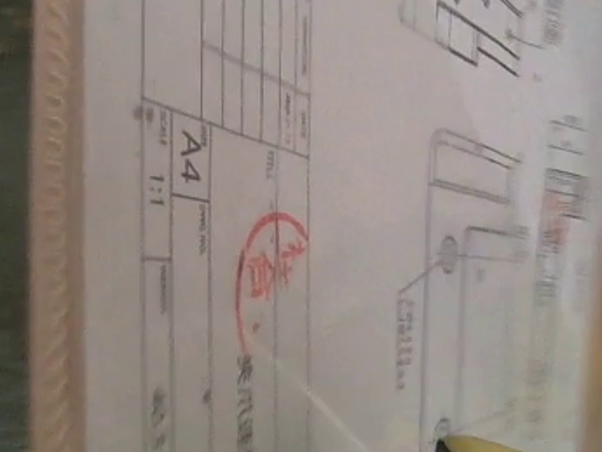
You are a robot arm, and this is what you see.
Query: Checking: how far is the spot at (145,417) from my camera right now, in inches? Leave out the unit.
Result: 3.8
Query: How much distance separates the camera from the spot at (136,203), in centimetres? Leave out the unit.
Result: 9.7
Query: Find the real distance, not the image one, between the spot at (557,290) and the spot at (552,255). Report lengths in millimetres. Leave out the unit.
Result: 13
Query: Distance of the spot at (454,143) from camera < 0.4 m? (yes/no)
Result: Yes
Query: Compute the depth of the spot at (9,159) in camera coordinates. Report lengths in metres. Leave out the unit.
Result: 0.138
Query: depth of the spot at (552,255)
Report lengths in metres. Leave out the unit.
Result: 0.227
